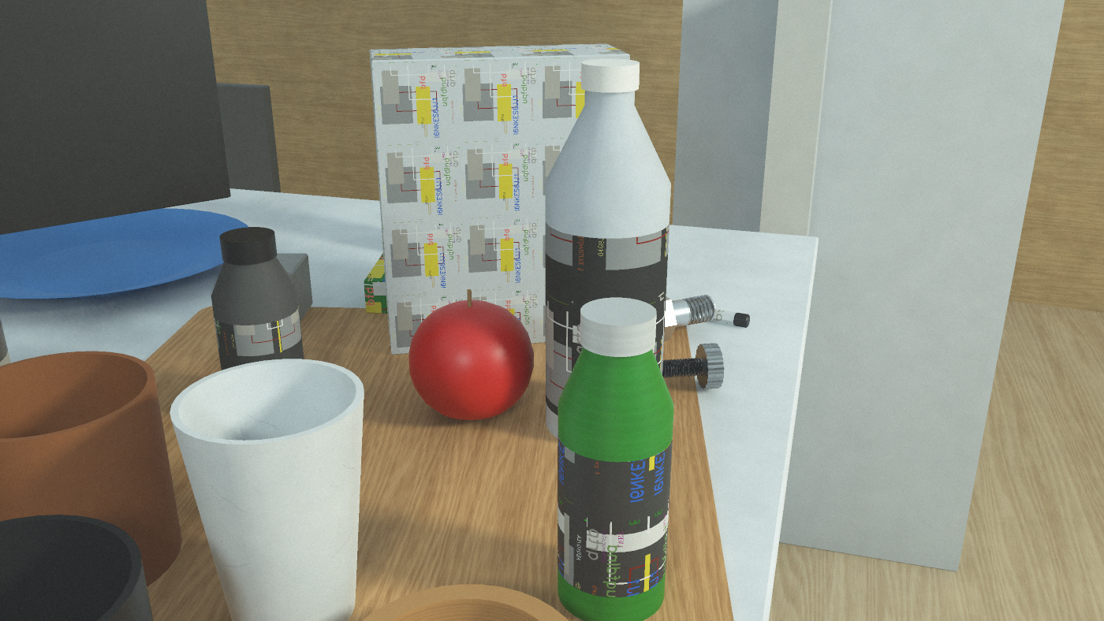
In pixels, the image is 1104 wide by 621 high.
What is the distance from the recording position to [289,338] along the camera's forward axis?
22.04 inches

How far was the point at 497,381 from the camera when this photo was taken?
54.8 cm

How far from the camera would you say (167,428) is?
571 mm

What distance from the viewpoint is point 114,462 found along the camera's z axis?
407 mm

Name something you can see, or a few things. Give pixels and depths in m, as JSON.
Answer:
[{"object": "bottle", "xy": [614, 467], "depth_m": 0.382}, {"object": "box", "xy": [470, 173], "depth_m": 0.631}]

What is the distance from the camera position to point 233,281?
0.541m

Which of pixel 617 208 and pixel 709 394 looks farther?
pixel 709 394

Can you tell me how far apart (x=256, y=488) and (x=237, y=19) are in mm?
3780

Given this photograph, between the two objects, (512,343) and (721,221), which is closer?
(512,343)

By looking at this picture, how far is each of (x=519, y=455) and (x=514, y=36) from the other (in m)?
3.011

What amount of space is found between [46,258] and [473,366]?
51.2 cm

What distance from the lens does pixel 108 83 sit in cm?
60.3

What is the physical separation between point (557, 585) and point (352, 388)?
127 millimetres

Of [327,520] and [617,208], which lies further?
[617,208]

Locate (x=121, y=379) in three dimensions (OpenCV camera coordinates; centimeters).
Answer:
(-20.5, 3.3, 46.2)

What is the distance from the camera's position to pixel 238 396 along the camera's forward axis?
0.411 metres

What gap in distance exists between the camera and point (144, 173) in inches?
24.87

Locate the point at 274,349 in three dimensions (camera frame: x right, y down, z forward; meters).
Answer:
(-0.158, 0.022, 0.553)
